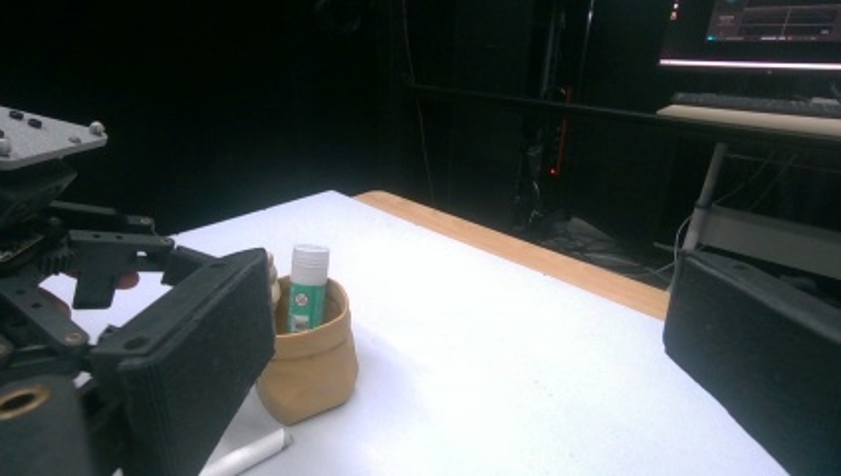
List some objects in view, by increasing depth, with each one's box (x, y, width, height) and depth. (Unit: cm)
brown paper bag: [256, 278, 103, 146], 27.8 cm
green and white tube: [288, 244, 41, 89], 30.2 cm
black keyboard: [672, 93, 169, 26], 127.8 cm
computer monitor: [661, 0, 180, 75], 131.0 cm

